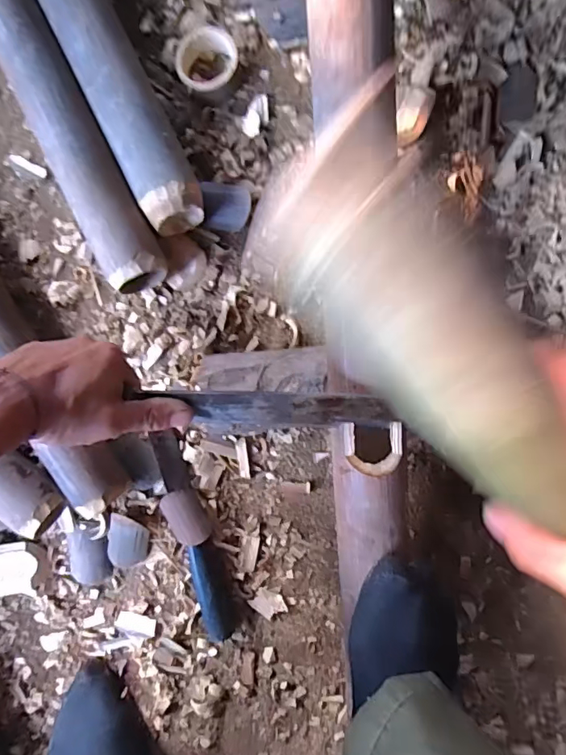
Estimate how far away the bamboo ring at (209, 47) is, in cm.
45.5
